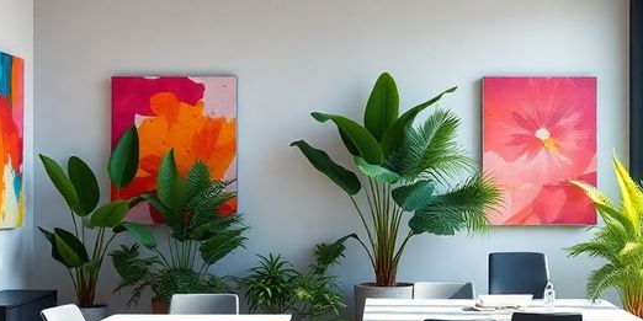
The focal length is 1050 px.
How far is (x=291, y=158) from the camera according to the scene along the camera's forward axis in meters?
9.66

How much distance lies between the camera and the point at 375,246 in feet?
30.3

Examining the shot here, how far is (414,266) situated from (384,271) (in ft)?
1.98

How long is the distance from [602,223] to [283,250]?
9.62 feet

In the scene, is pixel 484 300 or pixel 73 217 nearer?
pixel 484 300

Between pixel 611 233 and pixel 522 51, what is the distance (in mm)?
2035

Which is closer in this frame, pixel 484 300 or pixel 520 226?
pixel 484 300

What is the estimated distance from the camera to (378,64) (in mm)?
9670

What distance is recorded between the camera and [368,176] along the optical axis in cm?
898

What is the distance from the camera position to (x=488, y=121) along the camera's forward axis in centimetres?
952

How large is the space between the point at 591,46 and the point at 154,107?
4026 millimetres

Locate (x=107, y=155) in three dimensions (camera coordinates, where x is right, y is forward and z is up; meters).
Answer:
(-1.94, 9.76, 0.04)

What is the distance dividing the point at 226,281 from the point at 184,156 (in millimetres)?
1184

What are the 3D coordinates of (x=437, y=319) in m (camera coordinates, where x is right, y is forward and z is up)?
(0.65, 5.84, -0.89)

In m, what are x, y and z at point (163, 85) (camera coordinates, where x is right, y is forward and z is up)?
(-1.43, 9.68, 0.68)

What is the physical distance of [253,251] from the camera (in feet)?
31.7

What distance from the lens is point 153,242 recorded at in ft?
29.5

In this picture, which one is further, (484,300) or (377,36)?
(377,36)

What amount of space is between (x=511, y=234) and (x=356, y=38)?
2285 mm

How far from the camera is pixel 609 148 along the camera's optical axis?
9.58 metres

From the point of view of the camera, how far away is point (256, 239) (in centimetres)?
966
